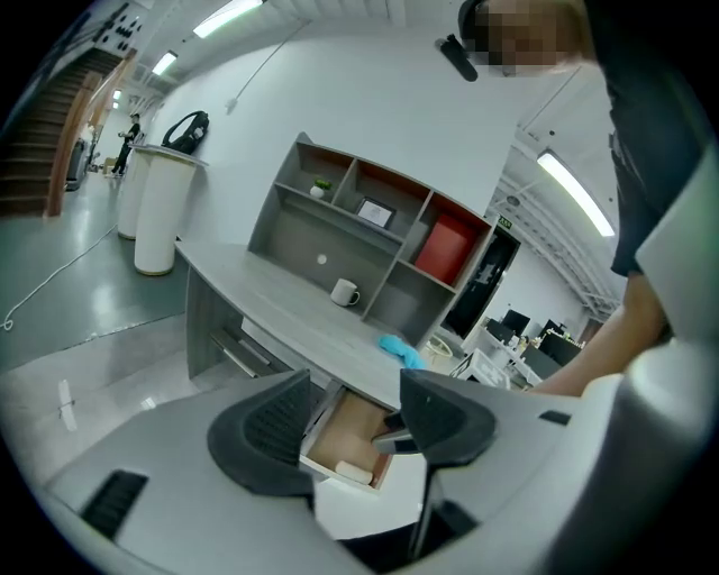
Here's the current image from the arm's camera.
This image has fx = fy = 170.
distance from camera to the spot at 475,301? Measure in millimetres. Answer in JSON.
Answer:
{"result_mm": 3225}
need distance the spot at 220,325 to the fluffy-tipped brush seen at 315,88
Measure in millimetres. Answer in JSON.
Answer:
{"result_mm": null}
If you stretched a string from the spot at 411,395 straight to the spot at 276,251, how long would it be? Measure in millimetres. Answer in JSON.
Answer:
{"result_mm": 919}
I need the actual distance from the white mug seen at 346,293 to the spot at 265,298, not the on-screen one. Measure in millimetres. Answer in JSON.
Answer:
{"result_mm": 319}
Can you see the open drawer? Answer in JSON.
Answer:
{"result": true}
